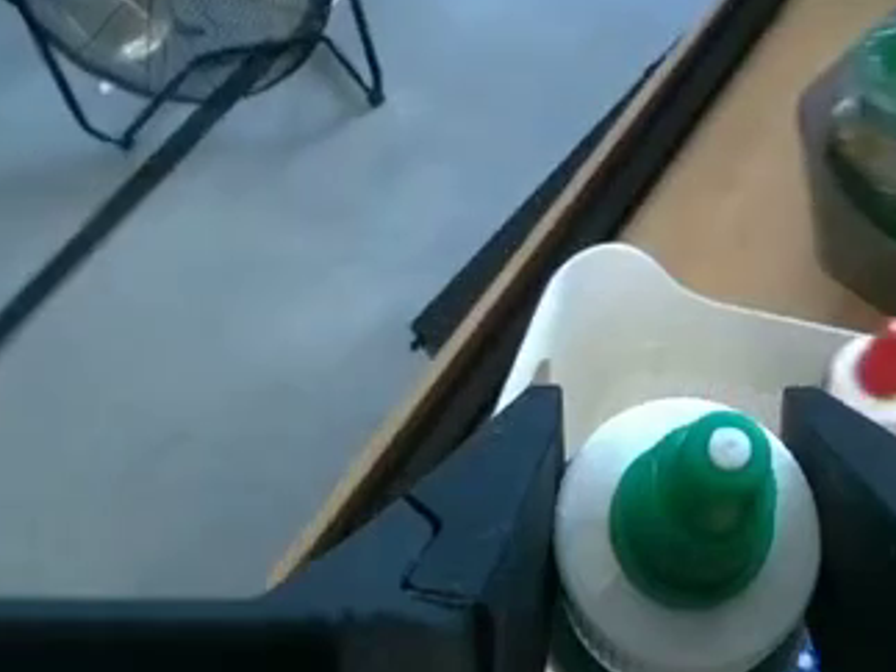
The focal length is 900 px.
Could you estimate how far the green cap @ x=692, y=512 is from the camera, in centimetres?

7.6 cm

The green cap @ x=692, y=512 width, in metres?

0.015 m

